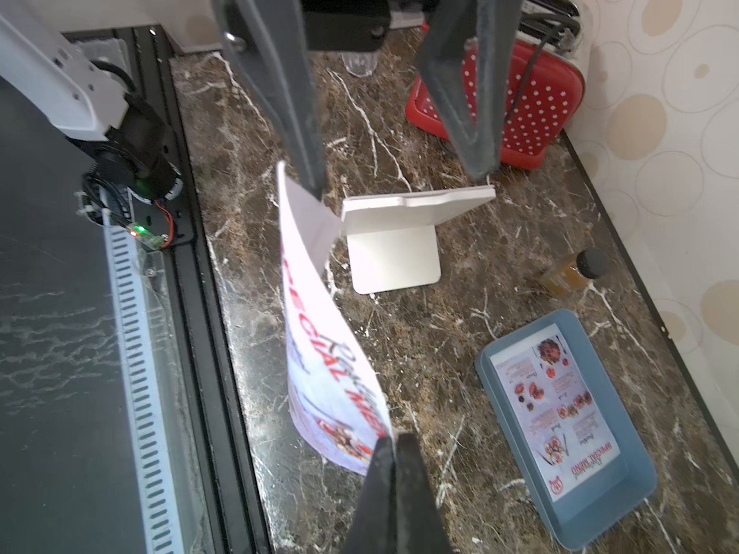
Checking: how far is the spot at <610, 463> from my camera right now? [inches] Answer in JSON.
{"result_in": 17.8}

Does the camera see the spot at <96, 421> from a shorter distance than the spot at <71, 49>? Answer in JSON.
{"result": false}

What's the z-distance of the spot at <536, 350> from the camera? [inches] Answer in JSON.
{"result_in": 19.3}

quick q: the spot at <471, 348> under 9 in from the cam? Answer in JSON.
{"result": false}

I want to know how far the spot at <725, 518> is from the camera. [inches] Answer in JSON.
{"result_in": 17.6}

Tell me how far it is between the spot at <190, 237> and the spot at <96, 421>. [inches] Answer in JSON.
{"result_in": 9.7}

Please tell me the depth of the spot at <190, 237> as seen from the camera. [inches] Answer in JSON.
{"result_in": 19.3}

